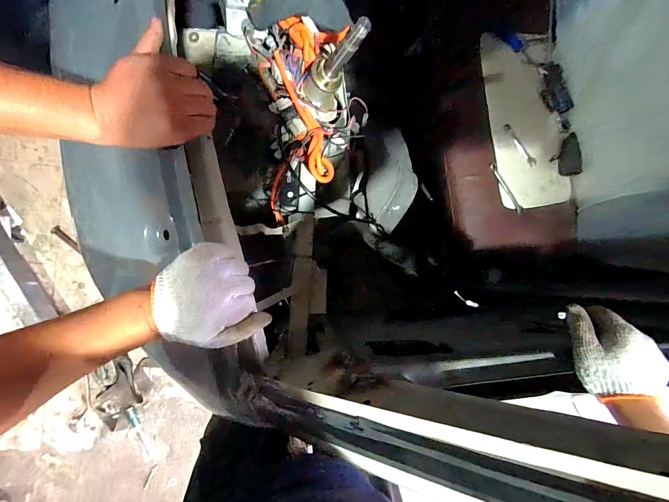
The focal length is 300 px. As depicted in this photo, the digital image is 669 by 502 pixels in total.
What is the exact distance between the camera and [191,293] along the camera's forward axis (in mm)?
300

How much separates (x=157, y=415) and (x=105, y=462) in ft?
0.96

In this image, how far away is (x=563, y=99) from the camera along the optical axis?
2.891 feet

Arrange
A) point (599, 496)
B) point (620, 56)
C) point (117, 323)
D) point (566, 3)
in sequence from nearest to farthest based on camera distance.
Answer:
point (599, 496), point (117, 323), point (620, 56), point (566, 3)

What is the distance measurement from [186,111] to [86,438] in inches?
63.39

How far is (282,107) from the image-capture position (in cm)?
55.7

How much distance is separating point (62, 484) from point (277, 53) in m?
1.86

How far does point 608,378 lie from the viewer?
346mm

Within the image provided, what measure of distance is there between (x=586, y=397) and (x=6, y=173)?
1870 millimetres

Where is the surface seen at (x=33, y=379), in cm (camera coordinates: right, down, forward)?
(-25.8, 11.0, 25.5)

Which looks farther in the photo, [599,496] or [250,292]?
[250,292]

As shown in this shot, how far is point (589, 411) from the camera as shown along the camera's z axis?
1.206 feet

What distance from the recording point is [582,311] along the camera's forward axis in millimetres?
389

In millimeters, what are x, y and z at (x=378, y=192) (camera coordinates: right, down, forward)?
(125, -165, 837)

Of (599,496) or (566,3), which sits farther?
(566,3)

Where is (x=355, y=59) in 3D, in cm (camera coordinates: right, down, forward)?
(7.6, -68.9, 106.8)

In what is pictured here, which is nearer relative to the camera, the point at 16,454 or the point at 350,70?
the point at 350,70

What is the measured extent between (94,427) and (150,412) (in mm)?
225

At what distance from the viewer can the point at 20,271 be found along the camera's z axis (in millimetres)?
1079

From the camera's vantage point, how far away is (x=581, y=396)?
0.37 meters

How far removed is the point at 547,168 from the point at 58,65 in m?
1.12

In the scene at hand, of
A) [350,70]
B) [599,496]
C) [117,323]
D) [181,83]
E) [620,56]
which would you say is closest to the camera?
[599,496]

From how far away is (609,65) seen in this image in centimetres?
74.6
